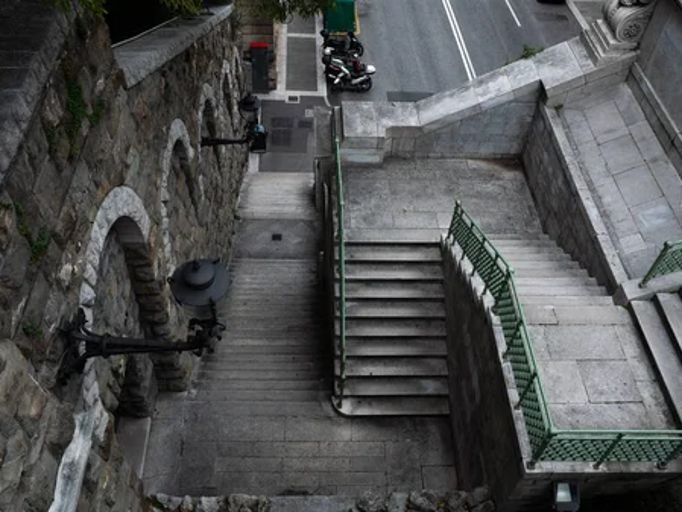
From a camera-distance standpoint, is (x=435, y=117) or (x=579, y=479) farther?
(x=435, y=117)

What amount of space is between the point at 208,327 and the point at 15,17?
117 inches

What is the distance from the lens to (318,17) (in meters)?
24.7

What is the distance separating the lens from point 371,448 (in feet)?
27.8

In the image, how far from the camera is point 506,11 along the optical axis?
25049 millimetres

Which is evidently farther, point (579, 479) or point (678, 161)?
point (678, 161)

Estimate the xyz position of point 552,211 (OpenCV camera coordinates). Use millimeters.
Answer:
(3579, -746, 9626)

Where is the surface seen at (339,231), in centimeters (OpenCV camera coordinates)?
(-2, -37, 868)

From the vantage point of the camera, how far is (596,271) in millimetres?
8181

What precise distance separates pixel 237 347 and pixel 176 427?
6.95 feet

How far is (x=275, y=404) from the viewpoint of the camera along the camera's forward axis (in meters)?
8.96

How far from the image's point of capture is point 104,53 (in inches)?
205

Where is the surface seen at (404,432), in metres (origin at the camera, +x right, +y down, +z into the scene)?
(0.97, 2.68, 8.65)

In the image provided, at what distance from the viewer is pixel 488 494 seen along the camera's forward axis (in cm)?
681

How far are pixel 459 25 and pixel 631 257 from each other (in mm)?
18786

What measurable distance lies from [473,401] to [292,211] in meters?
9.12

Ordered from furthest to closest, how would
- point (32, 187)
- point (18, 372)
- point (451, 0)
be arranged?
point (451, 0) > point (32, 187) > point (18, 372)

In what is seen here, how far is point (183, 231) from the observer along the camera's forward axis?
8596 mm

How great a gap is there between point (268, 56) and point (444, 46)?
7.21m

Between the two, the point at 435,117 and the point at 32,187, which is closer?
the point at 32,187

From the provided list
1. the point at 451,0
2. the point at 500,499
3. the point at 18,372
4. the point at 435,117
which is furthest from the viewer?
the point at 451,0

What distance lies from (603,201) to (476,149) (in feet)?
9.68

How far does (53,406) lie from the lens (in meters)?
3.60
